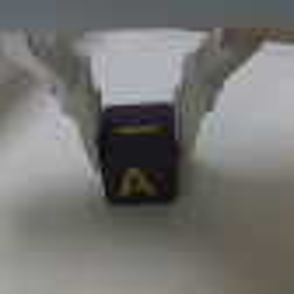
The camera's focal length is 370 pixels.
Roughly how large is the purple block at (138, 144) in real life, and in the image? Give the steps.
Physical size ≈ 4.9 cm
Opposite edges: (138, 106), (138, 201)
Size in the image = 201 - 106 = 95 px
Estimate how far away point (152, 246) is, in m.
0.169
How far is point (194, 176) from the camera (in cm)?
19.3
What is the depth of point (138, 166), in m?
0.174
